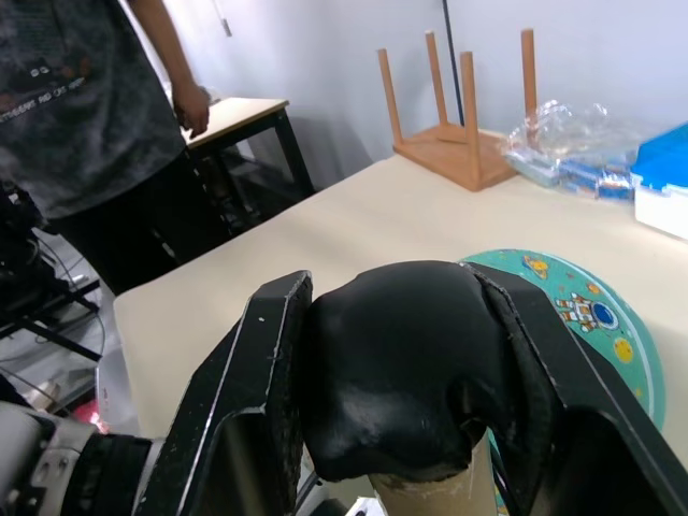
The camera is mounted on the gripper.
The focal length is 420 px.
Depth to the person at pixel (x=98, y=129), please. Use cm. 82.2
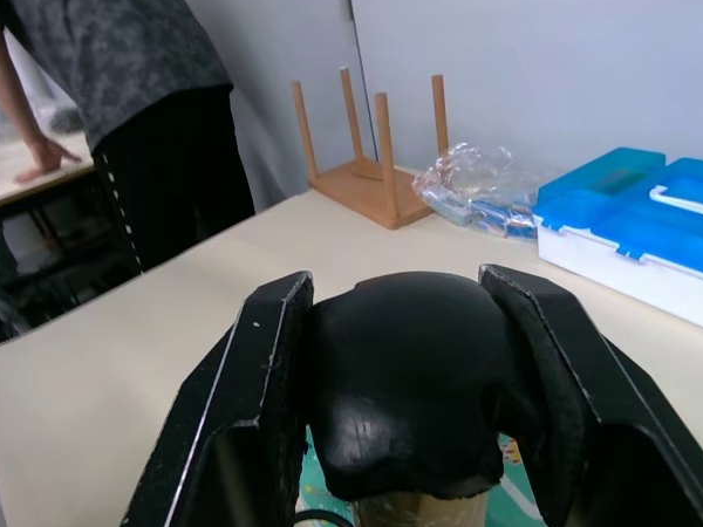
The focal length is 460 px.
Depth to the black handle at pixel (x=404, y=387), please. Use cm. 6.6
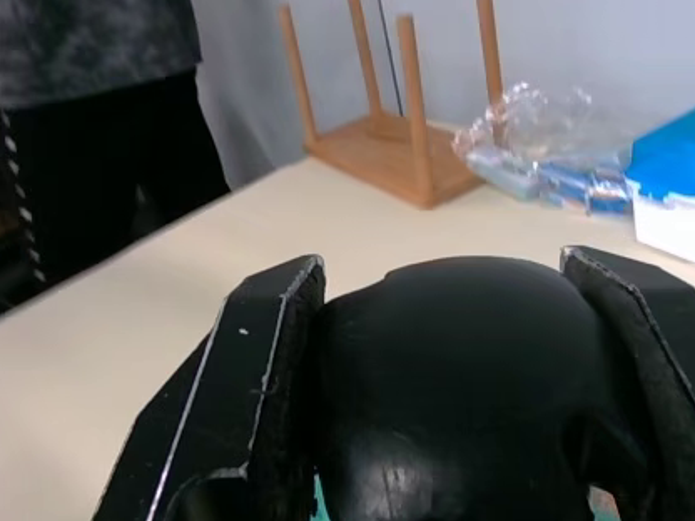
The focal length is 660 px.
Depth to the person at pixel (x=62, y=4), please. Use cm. 93.8
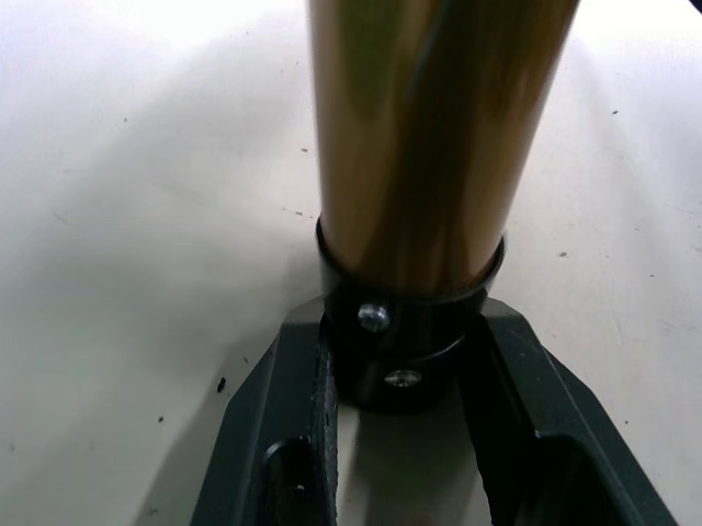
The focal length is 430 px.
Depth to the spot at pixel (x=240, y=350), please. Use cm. 10.0
